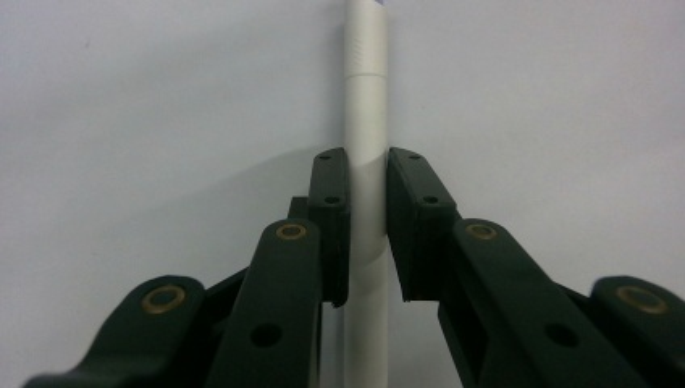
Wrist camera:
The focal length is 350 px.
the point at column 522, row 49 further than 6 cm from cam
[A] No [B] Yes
B
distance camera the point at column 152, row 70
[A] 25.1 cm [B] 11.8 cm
B
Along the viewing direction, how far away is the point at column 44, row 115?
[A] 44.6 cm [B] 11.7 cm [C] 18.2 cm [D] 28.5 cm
B
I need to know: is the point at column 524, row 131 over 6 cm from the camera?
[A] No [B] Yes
B
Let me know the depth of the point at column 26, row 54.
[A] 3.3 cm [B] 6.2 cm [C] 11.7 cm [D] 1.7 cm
C
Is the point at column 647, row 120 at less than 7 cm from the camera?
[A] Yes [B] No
B
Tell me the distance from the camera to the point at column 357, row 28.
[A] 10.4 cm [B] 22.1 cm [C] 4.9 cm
A
